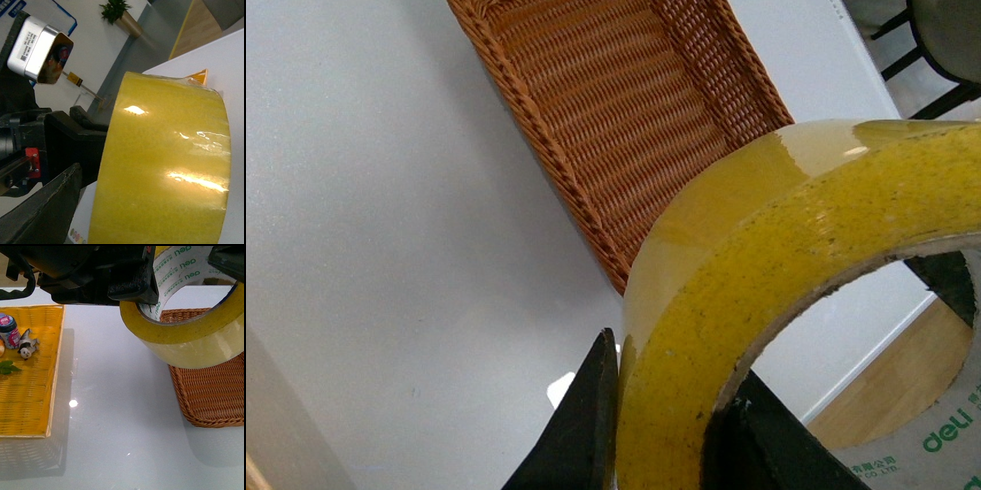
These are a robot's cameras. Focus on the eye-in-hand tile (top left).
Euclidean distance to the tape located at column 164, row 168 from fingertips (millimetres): 28
